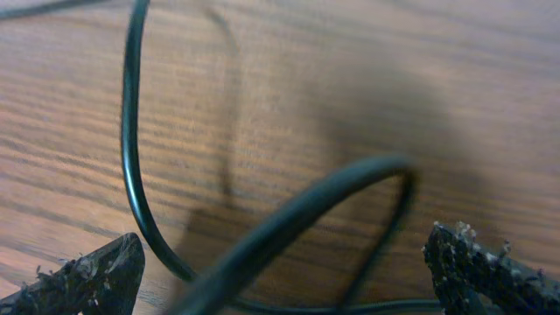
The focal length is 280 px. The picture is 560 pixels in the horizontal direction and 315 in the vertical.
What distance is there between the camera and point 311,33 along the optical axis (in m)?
0.18

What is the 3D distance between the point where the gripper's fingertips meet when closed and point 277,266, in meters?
0.03

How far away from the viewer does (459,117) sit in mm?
154

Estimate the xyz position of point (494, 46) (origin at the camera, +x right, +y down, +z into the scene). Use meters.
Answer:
(0.136, -0.068, 0.176)

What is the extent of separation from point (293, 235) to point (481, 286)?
0.242 ft

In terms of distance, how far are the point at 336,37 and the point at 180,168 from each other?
4.86 inches

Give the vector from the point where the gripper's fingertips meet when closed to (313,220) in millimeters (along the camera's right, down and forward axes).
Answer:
(17, -5, 35)

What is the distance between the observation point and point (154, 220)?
12.9 centimetres

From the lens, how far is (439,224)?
130 mm

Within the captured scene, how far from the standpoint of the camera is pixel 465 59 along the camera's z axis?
17.1 centimetres

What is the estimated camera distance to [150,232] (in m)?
0.13

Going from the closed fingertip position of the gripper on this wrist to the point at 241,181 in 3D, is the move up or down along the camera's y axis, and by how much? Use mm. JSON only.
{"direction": "up", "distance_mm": 23}

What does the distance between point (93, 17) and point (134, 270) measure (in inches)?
6.88

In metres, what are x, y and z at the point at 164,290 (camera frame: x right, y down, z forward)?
(-0.047, 0.056, 0.117)

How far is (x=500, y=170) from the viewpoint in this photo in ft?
0.46

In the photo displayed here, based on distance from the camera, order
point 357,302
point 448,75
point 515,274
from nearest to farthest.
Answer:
point 515,274, point 357,302, point 448,75

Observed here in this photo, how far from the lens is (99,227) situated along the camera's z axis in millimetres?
128

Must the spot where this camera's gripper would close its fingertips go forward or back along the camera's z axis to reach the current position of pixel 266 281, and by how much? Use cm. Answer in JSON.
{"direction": "forward", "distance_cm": 2.4}

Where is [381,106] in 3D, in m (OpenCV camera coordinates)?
(0.057, -0.028, 0.157)

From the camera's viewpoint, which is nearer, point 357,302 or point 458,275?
point 458,275

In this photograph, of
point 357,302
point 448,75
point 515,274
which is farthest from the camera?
point 448,75

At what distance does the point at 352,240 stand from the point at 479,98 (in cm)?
11.2

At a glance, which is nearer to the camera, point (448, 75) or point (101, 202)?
point (101, 202)

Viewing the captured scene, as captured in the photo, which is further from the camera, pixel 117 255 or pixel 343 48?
pixel 343 48

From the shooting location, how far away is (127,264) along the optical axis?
3.44 inches

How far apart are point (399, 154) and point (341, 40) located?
0.268 ft

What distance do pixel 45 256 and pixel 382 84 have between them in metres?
0.19
